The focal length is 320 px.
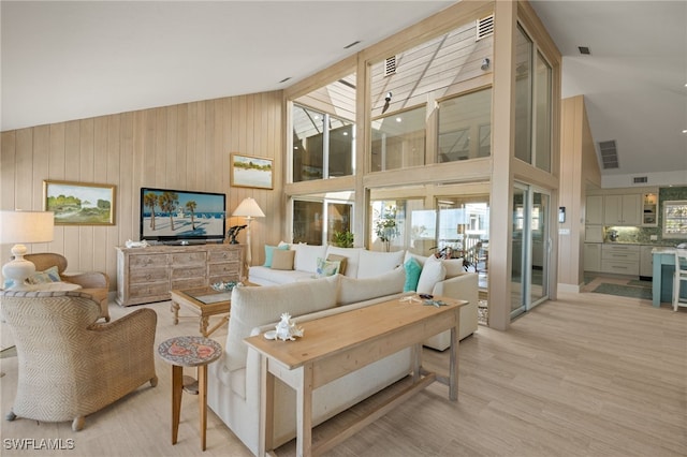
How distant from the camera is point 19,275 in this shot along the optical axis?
2.72 meters

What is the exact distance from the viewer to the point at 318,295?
2176 mm

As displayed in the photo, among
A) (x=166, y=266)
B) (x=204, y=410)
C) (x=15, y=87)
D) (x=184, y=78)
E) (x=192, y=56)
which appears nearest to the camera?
(x=204, y=410)

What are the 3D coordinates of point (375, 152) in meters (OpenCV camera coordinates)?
(0.57, -1.35, 5.75)

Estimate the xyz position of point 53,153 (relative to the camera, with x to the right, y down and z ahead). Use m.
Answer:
(-4.14, -1.06, 4.59)

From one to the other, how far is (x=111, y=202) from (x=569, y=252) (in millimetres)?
8376

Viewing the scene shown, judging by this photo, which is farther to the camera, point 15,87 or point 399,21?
point 399,21

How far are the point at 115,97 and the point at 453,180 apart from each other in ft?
15.0

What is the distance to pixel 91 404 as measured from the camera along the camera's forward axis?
2.05 meters

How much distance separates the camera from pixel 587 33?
462cm

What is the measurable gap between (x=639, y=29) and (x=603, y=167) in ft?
17.9

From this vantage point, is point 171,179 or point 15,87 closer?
point 15,87

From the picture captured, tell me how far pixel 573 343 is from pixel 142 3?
5.05m

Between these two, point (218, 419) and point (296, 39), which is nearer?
point (218, 419)

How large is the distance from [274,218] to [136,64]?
4347mm

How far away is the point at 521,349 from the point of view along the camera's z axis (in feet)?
11.3

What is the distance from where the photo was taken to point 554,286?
5.68 metres

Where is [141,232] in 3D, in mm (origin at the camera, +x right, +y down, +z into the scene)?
(-3348, 62, 5316)

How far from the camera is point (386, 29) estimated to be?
5.02 m

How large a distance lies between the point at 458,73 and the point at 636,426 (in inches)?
183

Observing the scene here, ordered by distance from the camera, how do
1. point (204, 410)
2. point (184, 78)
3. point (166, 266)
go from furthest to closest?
1. point (166, 266)
2. point (184, 78)
3. point (204, 410)

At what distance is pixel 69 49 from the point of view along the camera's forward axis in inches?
93.6

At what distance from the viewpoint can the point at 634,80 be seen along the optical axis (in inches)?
218
